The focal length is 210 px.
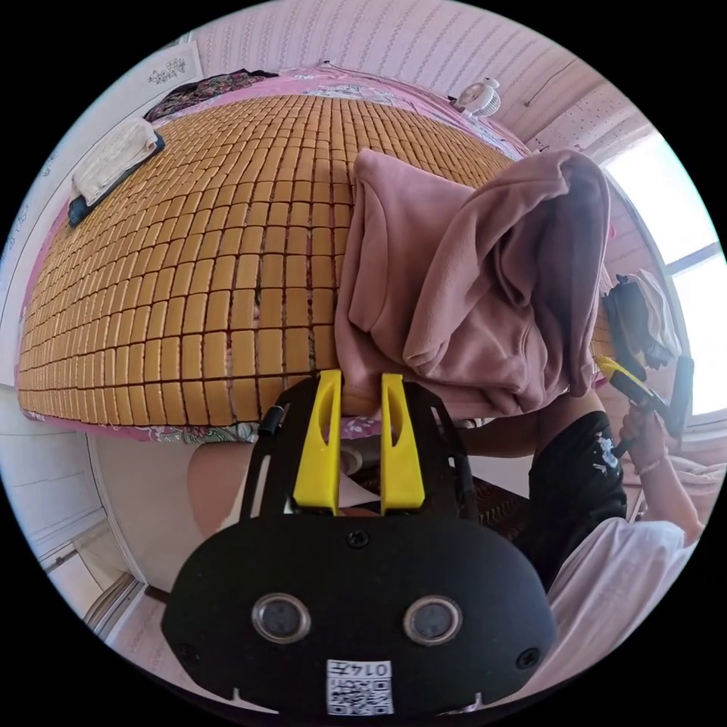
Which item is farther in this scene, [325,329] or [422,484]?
[325,329]

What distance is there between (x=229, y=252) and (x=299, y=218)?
9.3cm

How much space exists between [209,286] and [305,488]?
222 millimetres

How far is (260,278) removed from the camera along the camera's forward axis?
0.194 meters

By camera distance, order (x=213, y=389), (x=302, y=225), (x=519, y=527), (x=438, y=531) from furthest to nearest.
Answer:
1. (x=519, y=527)
2. (x=302, y=225)
3. (x=213, y=389)
4. (x=438, y=531)

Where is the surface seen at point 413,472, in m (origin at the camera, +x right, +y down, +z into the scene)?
(0.017, 0.035, 0.068)

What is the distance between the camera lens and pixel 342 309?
18.6 cm

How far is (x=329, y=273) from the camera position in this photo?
215 mm

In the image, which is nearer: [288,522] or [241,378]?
[288,522]

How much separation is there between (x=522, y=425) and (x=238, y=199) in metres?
0.774

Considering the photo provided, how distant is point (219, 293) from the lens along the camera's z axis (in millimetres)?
177

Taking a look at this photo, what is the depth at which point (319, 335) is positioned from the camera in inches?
7.88

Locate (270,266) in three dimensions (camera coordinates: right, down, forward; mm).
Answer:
(-99, -109, 196)

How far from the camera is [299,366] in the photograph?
19.0 centimetres

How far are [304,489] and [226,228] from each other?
282 mm

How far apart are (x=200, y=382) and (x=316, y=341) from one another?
12.0cm

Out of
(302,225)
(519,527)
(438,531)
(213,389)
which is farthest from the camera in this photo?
(519,527)

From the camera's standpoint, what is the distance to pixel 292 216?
0.691ft

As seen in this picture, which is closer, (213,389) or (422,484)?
(422,484)

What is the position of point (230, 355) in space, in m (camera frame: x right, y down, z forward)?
(-0.126, -0.014, 0.176)

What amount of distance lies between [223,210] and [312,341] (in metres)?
0.216

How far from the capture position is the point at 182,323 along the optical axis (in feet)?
0.545

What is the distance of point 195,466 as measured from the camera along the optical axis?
0.189m
